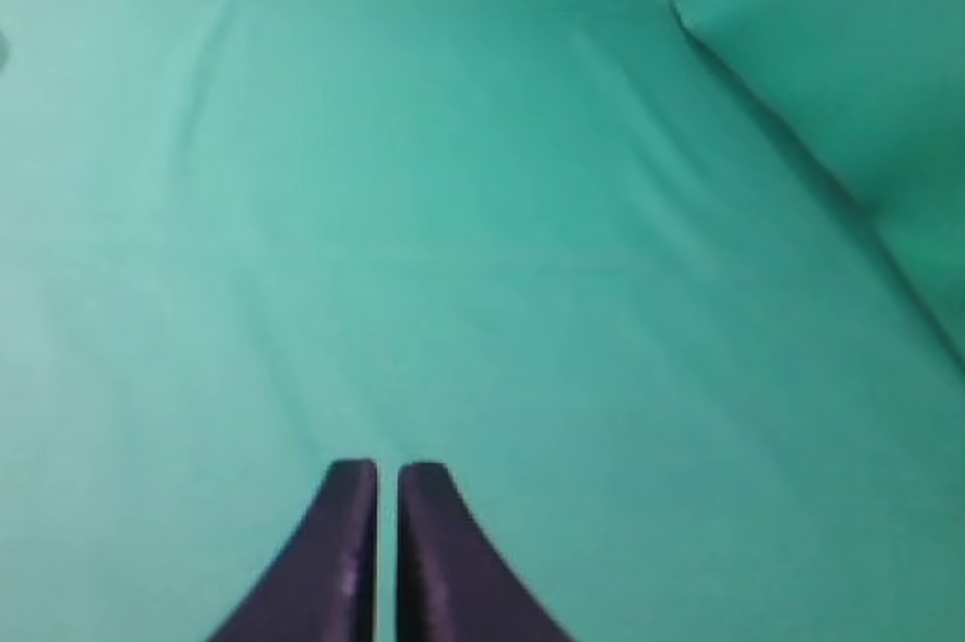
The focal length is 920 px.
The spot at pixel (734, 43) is 2.2 centimeters above the work surface.
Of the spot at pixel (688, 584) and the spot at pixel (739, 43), the spot at pixel (739, 43) is higher.
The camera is 23.5 centimeters above the work surface.
